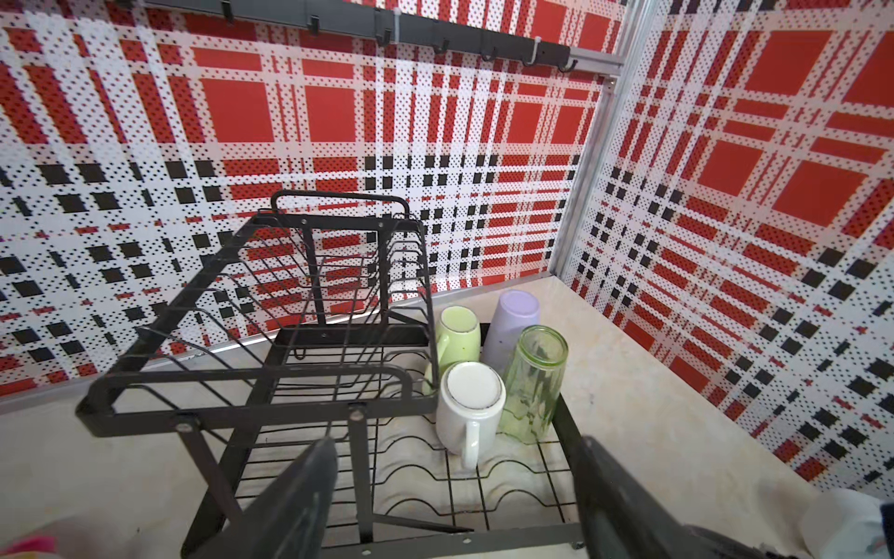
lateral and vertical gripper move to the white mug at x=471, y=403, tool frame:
Right by 2.4 cm, then down by 20.7 cm.
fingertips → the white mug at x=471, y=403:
29.4 cm.
